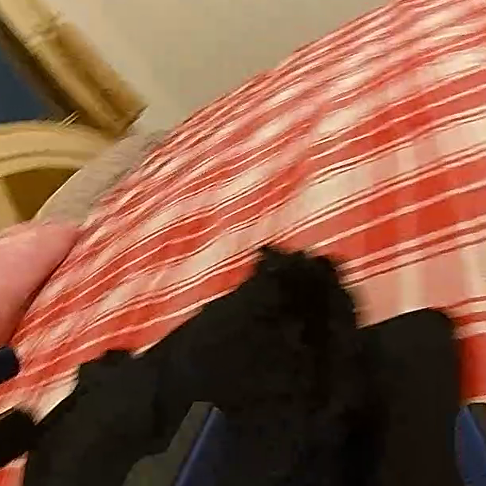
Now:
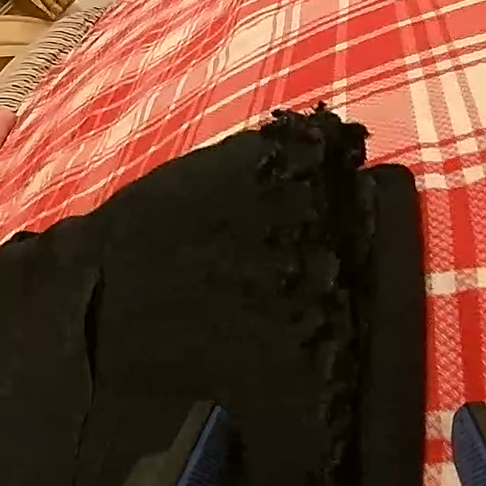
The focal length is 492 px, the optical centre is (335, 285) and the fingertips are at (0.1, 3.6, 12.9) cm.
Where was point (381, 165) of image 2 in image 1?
[445, 315]
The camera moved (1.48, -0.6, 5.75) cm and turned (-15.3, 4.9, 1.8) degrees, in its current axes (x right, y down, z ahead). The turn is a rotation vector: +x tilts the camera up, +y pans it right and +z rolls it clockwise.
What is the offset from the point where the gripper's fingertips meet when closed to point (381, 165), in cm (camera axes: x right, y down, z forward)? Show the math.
In image 1: (445, 315)
Lens distortion: small
Without the rotation = (445, 315) rotated by (15.3, -4.9, -1.8) degrees = (402, 180)
Parallax in x = 402 − 381 = 21 px
Pixels from centre = 402 − 335 = 67 px
Depth = (focal length × move right − pixels from centre × move ahead) / parallax = (492 × 1.48 − 67 × 5.75) / 21 = (728.16 − 385.25) / 21 = 342.91 / 21 = 16.3 cm
Right of the camera = (x − centre x) × depth / focal length = (381 − 335) × 16.3 / 492 = 1.5 cm
Down from the camera = (y − centre y) × depth / focal length = (165 − 285) × 16.3 / 492 = -4.0 cm
From the fingertips = (right, down, depth) − fingertips = (1.5, -4.0, 16.3) − (0.1, 3.6, 12.9) = (1.4, -7.6, 3.4) cm
Between the fingers? no
